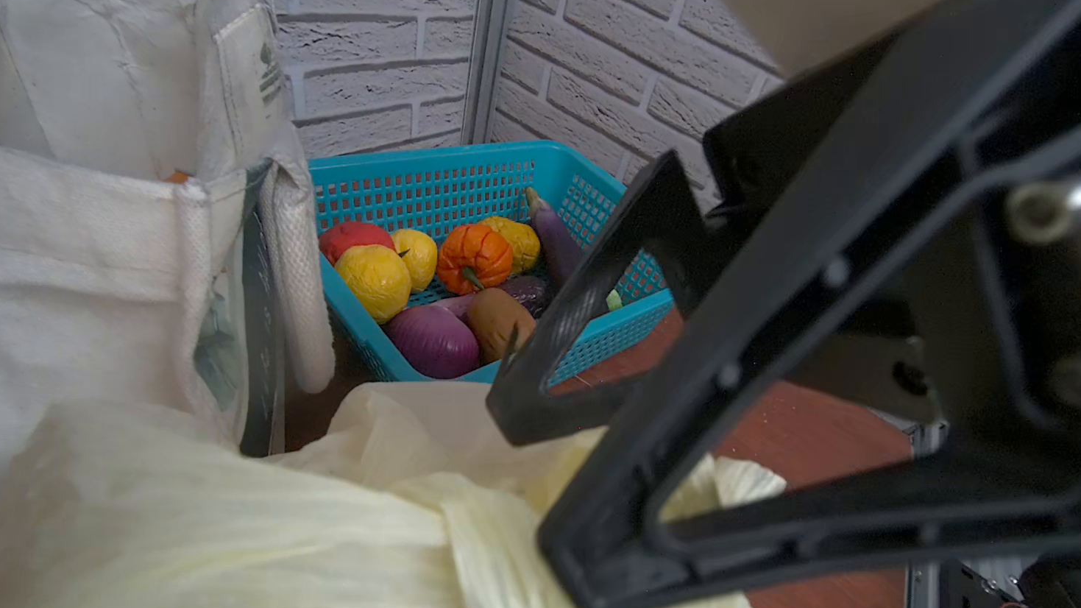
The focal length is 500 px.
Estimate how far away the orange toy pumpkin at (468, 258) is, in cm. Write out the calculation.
Actual size ≈ 7.6 cm
Endpoints: (437, 267), (511, 247)
Apparent size = √((511 - 437)² + (267 - 247)²) = 77 px
Distance = focal length · actual size / apparent size = 500 · 7.6 / 77 = 49.4 cm
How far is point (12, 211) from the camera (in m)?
0.126
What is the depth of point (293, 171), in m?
0.174
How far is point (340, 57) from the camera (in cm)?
55.4
